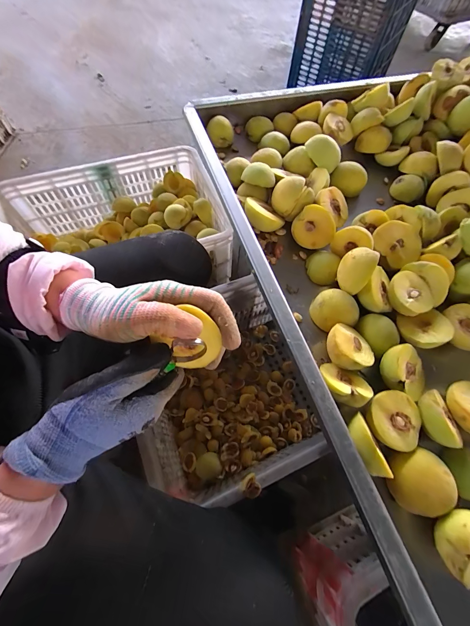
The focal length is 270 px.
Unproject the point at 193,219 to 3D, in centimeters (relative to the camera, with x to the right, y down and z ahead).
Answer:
(-10.9, -24.5, 71.7)

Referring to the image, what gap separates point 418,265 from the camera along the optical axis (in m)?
0.392

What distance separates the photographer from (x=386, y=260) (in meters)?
0.416

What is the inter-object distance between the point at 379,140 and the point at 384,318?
40.0 cm

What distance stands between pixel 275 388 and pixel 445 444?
43.1cm

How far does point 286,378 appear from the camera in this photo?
2.405ft

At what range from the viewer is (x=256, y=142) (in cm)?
58.5

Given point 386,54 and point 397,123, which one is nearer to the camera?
point 397,123

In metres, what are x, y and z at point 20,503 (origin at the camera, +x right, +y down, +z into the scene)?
(-0.155, 0.138, 0.197)

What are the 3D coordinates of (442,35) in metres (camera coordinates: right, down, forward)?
(1.290, -1.728, 1.697)

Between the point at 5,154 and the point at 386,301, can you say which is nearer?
the point at 386,301

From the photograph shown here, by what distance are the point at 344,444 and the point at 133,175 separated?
825 millimetres

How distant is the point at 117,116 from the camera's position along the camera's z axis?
4.228ft

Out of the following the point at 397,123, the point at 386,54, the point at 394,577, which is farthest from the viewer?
the point at 386,54

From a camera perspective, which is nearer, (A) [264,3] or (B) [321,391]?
(B) [321,391]

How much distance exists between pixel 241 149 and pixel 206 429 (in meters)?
0.633

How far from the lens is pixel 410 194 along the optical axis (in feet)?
1.686

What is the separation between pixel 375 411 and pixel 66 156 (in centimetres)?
142.0

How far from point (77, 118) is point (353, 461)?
66.57 inches

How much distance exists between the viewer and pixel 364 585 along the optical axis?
1.154 feet

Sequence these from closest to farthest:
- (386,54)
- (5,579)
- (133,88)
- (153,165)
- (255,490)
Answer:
(5,579) < (255,490) < (153,165) < (386,54) < (133,88)

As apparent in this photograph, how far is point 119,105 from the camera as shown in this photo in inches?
52.34

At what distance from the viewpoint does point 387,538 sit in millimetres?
243
